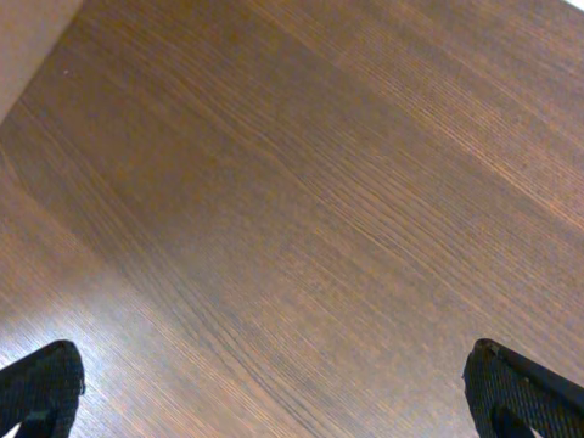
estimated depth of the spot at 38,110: 41.0 centimetres
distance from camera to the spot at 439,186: 34.3 centimetres
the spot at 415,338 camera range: 33.6 centimetres
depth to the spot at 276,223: 36.2 centimetres
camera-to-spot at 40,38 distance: 39.9 centimetres
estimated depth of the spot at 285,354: 35.1 centimetres
